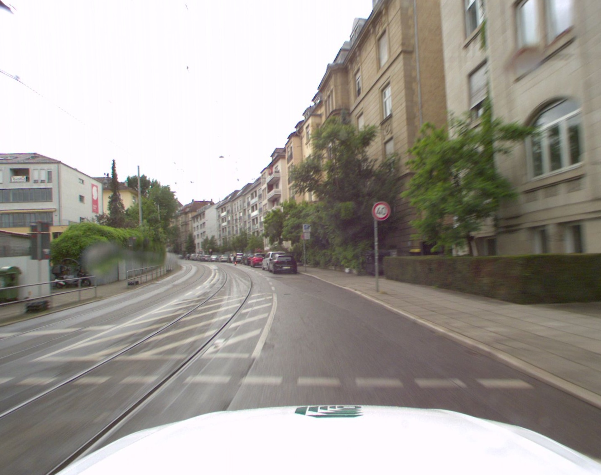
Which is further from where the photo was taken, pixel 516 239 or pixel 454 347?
pixel 516 239

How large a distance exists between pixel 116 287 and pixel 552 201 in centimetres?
2400

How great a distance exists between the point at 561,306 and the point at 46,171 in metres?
69.8

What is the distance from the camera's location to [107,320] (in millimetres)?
11790

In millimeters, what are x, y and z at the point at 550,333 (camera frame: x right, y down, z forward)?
(4114, 1550, 6362)

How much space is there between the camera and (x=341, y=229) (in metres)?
23.8

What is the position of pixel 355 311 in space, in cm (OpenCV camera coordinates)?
(149, 195, 1060)

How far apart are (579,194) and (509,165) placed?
124 inches

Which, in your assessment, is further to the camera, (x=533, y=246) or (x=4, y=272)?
(x=4, y=272)

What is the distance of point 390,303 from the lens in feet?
36.5

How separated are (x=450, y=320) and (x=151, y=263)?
141ft

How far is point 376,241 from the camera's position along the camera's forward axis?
24511 mm

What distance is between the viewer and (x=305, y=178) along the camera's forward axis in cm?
2635

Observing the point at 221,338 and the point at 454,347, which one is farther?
the point at 221,338

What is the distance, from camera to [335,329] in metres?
8.30

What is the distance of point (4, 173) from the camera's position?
6217cm

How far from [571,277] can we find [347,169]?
58.6 feet

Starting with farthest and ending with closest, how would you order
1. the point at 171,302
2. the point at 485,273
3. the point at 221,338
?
the point at 171,302
the point at 485,273
the point at 221,338

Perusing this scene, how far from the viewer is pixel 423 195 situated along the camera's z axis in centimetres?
1575

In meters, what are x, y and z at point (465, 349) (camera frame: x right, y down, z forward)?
(2.50, 1.68, 5.94)

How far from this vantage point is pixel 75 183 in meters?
67.4

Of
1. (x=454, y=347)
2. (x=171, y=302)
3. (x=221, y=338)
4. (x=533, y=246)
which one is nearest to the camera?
(x=454, y=347)

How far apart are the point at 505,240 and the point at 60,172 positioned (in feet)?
217
